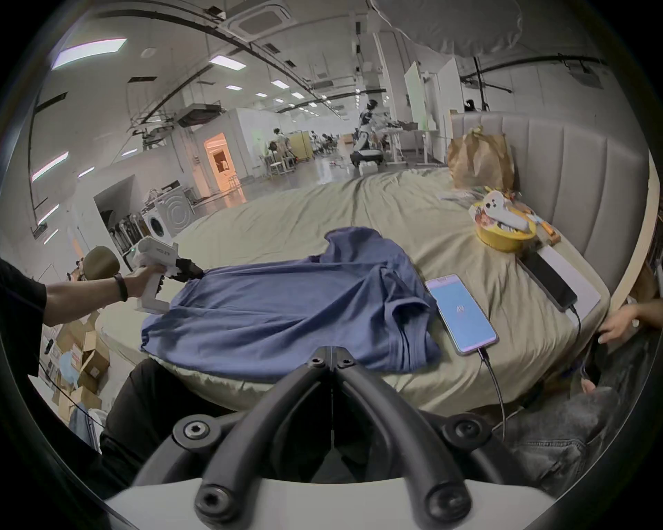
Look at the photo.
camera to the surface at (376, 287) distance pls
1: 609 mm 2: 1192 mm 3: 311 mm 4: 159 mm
3

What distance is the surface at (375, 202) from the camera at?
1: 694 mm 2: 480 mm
1

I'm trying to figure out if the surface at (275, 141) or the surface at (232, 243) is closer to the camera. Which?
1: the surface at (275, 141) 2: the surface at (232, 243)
2

